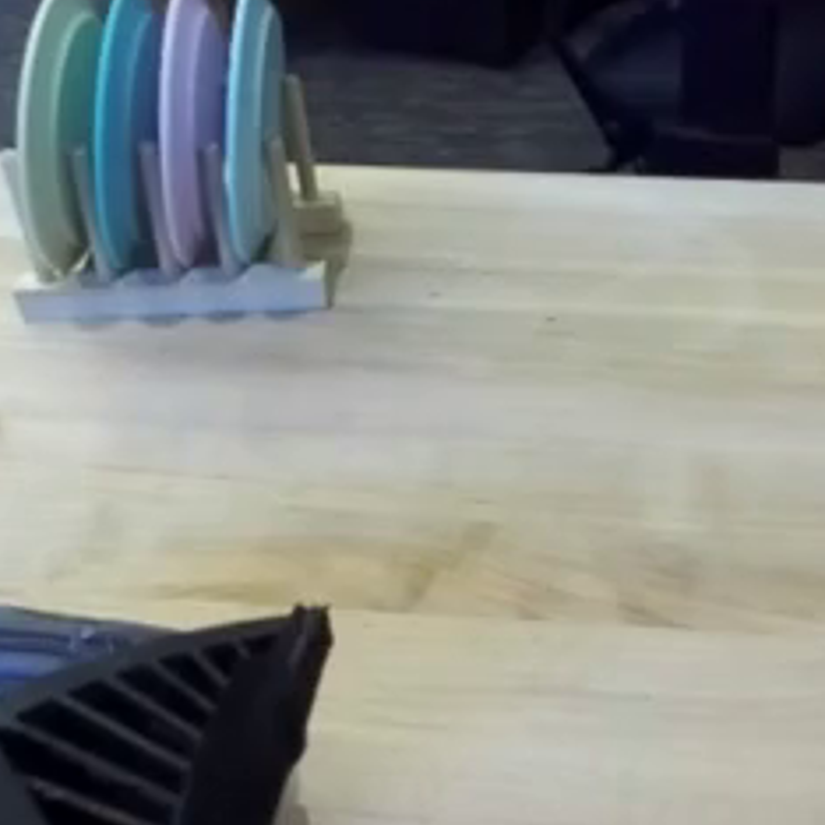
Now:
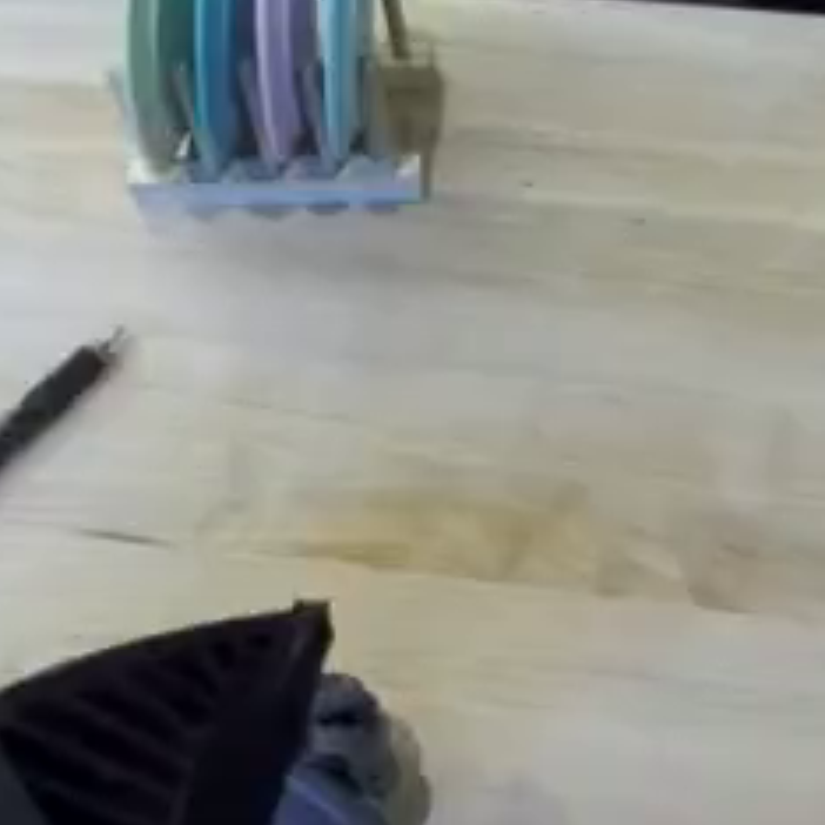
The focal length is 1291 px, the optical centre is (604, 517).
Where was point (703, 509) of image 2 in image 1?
[632, 539]
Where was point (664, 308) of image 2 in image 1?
[580, 381]
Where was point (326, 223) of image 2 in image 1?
[222, 329]
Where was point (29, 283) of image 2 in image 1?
out of view
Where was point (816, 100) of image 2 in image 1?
[720, 233]
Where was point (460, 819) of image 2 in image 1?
out of view
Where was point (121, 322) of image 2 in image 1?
out of view
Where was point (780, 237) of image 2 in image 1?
[696, 327]
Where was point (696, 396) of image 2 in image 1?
[618, 447]
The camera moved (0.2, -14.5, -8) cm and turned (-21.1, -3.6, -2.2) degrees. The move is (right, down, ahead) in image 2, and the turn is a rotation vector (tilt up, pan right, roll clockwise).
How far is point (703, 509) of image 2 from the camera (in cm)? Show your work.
In image 1: (632, 539)
Lens distortion: small
With the camera's turn undone = (632, 539) rotated by (21.1, 3.6, 2.2) degrees = (727, 46)
Disparity in y = 46 − 509 = -463 px
Pixels from centre = 46 − 517 = -471 px
Depth = (focal length × move down − pixels from centre × move ahead) ÷ disparity = (1291 × (-14.5) − (-471) × (-8)) ÷ (-463) = (-18719.5 − 3768) ÷ (-463) = -22487.5 ÷ (-463) = 48.6 cm
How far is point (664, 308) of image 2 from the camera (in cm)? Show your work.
In image 1: (580, 381)
Lens distortion: small
With the camera's turn undone = (580, 381) rotated by (21.1, 3.6, 2.2) degrees = (680, -144)
Disparity in y = -144 − 308 = -452 px
Pixels from centre = -144 − 517 = -661 px
Depth = (focal length × move down − pixels from centre × move ahead) ÷ disparity = (1291 × (-14.5) − (-661) × (-8)) ÷ (-452) = (-18719.5 − 5288) ÷ (-452) = -24007.5 ÷ (-452) = 53.1 cm
